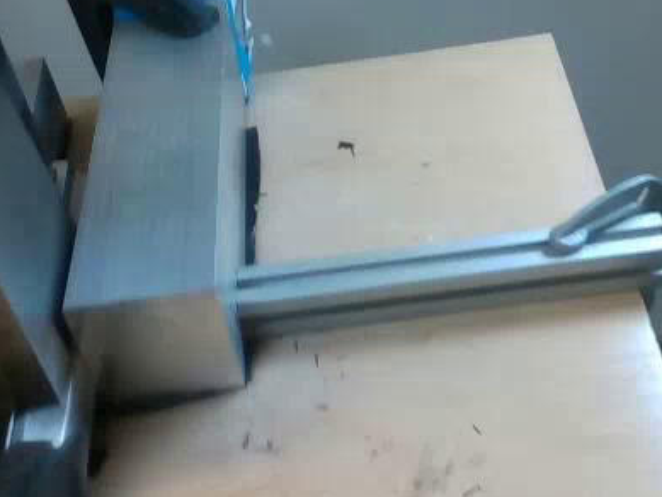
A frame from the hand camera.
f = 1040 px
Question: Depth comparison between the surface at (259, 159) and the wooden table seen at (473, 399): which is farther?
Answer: The surface at (259, 159)

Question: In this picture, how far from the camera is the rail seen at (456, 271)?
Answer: 57.5 cm

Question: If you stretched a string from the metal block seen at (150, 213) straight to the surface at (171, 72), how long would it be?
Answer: 13.5 cm

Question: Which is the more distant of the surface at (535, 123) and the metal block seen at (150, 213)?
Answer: The surface at (535, 123)

